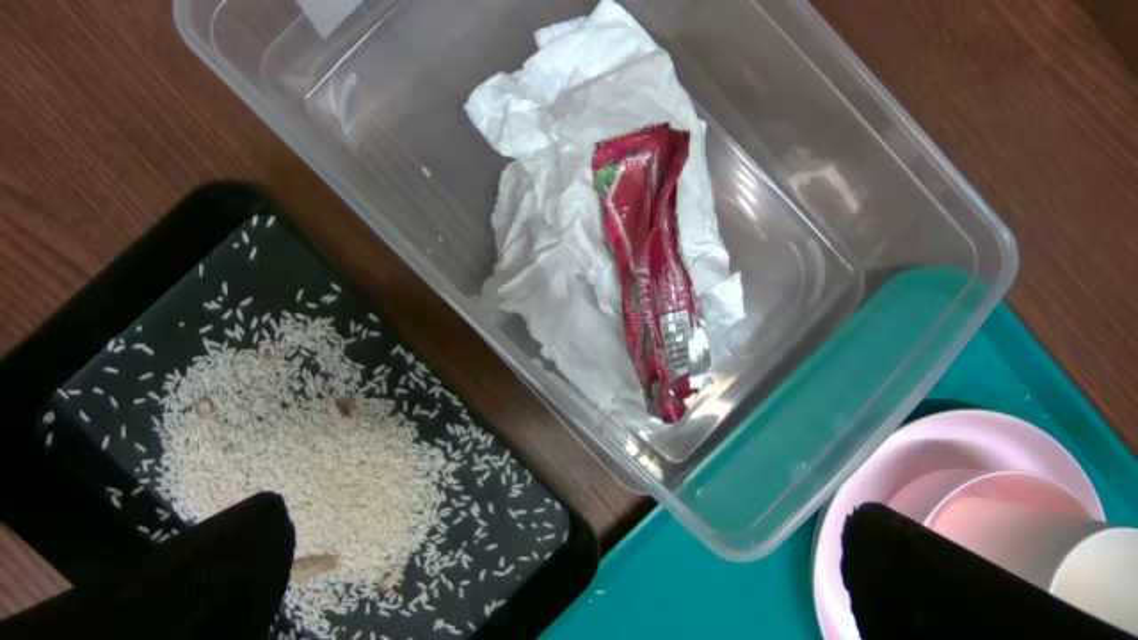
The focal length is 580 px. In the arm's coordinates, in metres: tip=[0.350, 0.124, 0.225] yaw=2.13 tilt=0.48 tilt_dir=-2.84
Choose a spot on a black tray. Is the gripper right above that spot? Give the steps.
Black tray: pixel (100, 438)
Spot straight below the gripper: (514, 386)
Offset right in the image ~ -0.215 m
Offset up in the image ~ -0.026 m
Image right, in the arm's axes = (cos(yaw), sin(yaw)) = (cos(2.13), sin(2.13)) = (-0.531, 0.848)
Image up, in the arm's axes = (-sin(yaw), cos(yaw)) = (-0.848, -0.531)
Move = offset right * image right + offset up * image up = -0.215 * (-0.531, 0.848) + (-0.026) * (-0.848, -0.531) = (0.136, -0.169) m
Goal = tip + move = (0.350, 0.124) + (0.136, -0.169) = (0.486, -0.045) m
Length of the move = sqrt(0.136**2 + (-0.169)**2) = 0.217 m
Lined up (within 0.02 m)? 0.217 >= 0.02, so no
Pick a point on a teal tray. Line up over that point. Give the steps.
Teal tray: pixel (669, 592)
Spot straight below the gripper: (514, 386)
Offset right in the image ~ 0.090 m
Offset up in the image ~ -0.119 m
Image right, in the arm's axes = (cos(yaw), sin(yaw)) = (cos(2.13), sin(2.13)) = (-0.531, 0.848)
Image up, in the arm's axes = (-sin(yaw), cos(yaw)) = (-0.848, -0.531)
Move = offset right * image right + offset up * image up = 0.090 * (-0.531, 0.848) + (-0.119) * (-0.848, -0.531) = (0.053, 0.140) m
Goal = tip + move = (0.350, 0.124) + (0.053, 0.140) = (0.403, 0.264) m
Length of the move = sqrt(0.053**2 + 0.140**2) = 0.150 m
Lined up already (within 0.02 m)? 0.150 >= 0.02, so no
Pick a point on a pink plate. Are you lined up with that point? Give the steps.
Pink plate: pixel (985, 441)
Spot straight below the gripper: (514, 386)
Offset right in the image ~ 0.283 m
Offset up in the image ~ -0.033 m
Image right, in the arm's axes = (cos(yaw), sin(yaw)) = (cos(2.13), sin(2.13)) = (-0.531, 0.848)
Image up, in the arm's axes = (-sin(yaw), cos(yaw)) = (-0.848, -0.531)
Move = offset right * image right + offset up * image up = 0.283 * (-0.531, 0.848) + (-0.033) * (-0.848, -0.531) = (-0.122, 0.258) m
Goal = tip + move = (0.350, 0.124) + (-0.122, 0.258) = (0.228, 0.382) m
Length of the move = sqrt((-0.122)**2 + 0.258**2) = 0.285 m
Lined up (within 0.02 m)? 0.285 >= 0.02, so no
